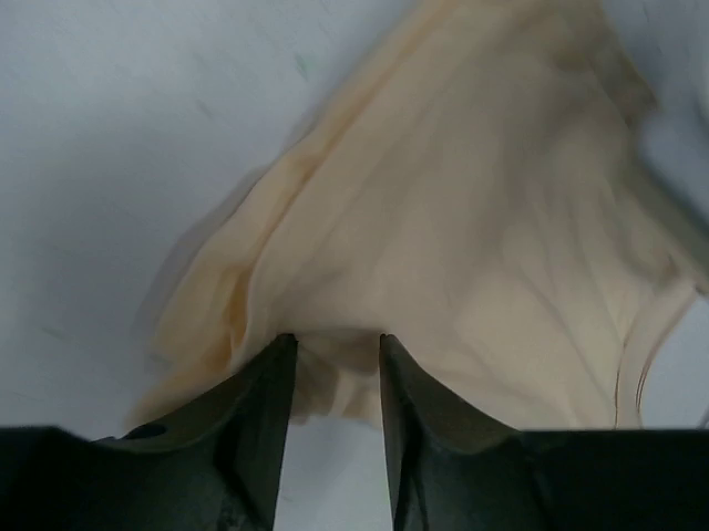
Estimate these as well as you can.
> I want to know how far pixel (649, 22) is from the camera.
18.6 cm.
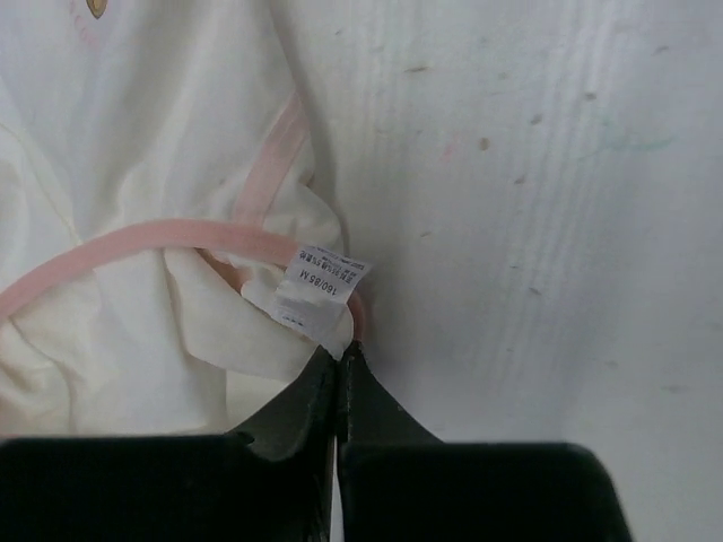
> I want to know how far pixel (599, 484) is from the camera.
3.2 cm.
